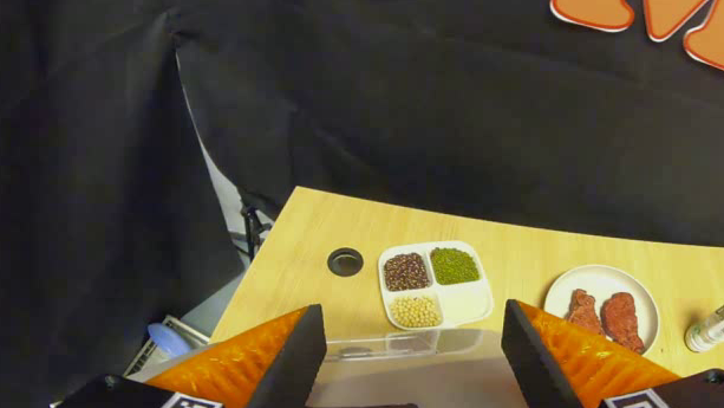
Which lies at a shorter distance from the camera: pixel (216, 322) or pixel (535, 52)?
pixel (535, 52)

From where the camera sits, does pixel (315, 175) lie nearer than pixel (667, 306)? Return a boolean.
false

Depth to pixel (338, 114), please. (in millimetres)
707 mm

